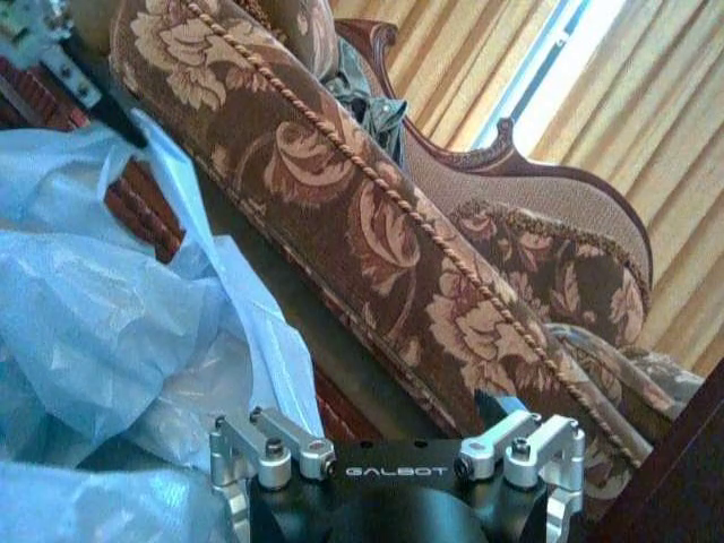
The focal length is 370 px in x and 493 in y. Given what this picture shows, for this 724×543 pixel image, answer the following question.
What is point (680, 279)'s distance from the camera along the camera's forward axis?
6.824 feet

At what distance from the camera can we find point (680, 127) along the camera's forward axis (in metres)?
2.036

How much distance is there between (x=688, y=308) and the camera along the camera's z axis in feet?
6.855

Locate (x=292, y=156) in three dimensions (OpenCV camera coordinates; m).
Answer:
(-0.119, -0.153, 0.610)

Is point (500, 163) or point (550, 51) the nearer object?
point (500, 163)

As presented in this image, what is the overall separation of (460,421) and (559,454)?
0.474 m

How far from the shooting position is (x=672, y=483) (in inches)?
12.16

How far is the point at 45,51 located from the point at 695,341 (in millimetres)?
2834

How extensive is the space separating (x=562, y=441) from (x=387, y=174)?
520 mm

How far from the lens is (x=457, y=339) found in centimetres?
59.6

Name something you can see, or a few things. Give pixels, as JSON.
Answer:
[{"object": "bag", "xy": [102, 306]}]

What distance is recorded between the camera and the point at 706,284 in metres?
2.066

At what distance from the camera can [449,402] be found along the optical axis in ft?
1.943

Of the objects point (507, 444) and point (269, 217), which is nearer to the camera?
point (507, 444)

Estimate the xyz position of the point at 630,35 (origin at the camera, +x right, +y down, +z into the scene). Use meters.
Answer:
(1.484, -1.024, 2.038)

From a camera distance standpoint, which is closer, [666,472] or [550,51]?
[666,472]

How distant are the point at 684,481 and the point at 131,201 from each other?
0.845 meters

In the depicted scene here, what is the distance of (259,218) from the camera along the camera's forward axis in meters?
0.615
